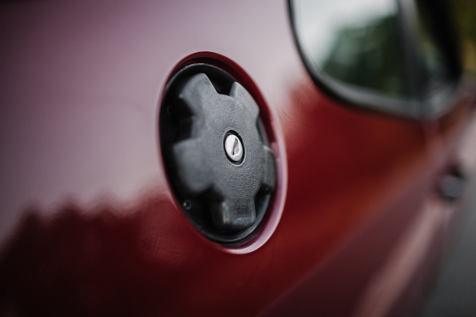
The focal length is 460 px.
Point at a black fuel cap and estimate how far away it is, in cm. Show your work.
Position in the image: (217, 152)
Opposite edges: (194, 65), (238, 240)
Apparent span = √((238 − 194)² + (240 − 65)²) = 180 px
True span ≈ 12.8 cm
Distance = focal length × true span / apparent span = 460 × 12.8 / 180 = 32.7 cm
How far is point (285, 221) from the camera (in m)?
0.382
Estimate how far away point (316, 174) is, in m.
0.439
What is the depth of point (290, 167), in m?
0.399
